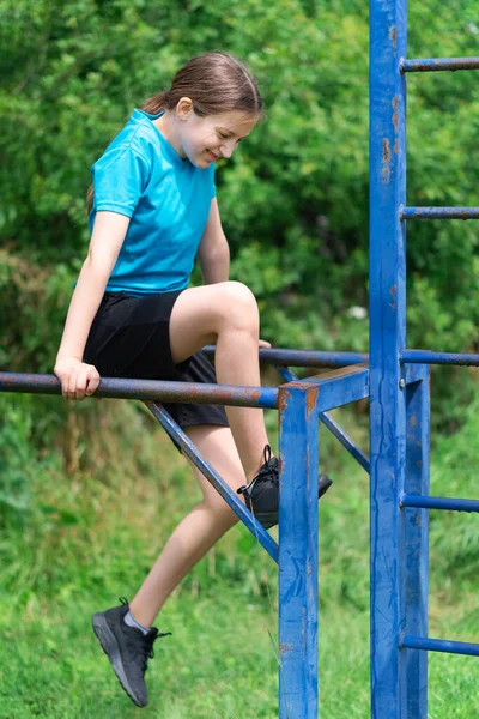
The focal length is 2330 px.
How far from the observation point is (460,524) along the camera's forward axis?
354 inches

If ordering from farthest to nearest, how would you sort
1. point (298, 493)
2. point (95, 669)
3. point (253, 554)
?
point (253, 554), point (95, 669), point (298, 493)

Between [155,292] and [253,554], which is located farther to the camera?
[253,554]

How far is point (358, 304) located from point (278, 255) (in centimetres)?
62

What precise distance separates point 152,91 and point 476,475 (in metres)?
2.11

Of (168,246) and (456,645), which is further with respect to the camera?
(168,246)

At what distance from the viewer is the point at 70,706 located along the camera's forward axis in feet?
21.2

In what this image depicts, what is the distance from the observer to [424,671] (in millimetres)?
5441

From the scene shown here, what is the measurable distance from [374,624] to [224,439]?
1021 mm

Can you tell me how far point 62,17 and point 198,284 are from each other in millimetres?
1247

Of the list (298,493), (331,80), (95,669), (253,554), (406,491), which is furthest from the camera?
(331,80)

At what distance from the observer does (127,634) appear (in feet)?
19.0

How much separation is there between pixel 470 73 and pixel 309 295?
1.38m

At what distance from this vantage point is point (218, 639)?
7.84 m

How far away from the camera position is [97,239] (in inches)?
201

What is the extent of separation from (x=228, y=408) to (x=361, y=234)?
6.68 meters

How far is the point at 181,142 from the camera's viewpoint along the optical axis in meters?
5.56

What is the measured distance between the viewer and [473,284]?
37.0 ft

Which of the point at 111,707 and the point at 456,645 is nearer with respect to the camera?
the point at 456,645

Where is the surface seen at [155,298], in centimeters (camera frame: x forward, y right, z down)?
(546, -20, -14)

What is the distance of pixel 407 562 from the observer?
5473 mm

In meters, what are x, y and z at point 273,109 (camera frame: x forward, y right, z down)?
(10.37, 0.15, -1.11)

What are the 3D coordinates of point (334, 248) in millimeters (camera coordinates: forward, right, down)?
(12344, 505, -588)
